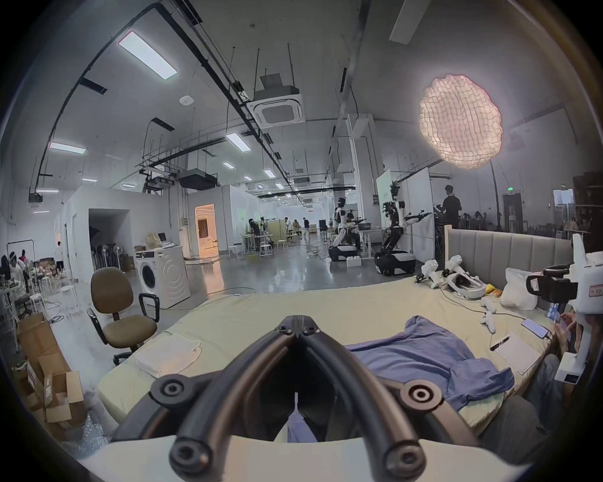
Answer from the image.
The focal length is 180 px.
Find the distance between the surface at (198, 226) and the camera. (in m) From where the picture was taken, the surface at (198, 226) is about 6.99 metres away.
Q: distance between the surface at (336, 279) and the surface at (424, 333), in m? The actual distance between the surface at (336, 279) and the surface at (424, 333) is close to 2.51 metres.
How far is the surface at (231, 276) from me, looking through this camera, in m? Seen from the camera, the surface at (231, 276) lies at a depth of 3.88 metres.
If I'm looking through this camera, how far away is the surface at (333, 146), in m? The distance from the camera to the surface at (333, 146) comes out to 7.40 metres.
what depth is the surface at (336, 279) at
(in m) From the look of it, the surface at (336, 279) is 3.04 metres from the camera.
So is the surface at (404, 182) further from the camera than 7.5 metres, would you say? No.
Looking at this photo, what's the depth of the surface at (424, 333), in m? The image puts the surface at (424, 333) at a depth of 0.55 metres.
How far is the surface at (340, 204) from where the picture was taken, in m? The camera is separated from the surface at (340, 204) by 4.39 metres.
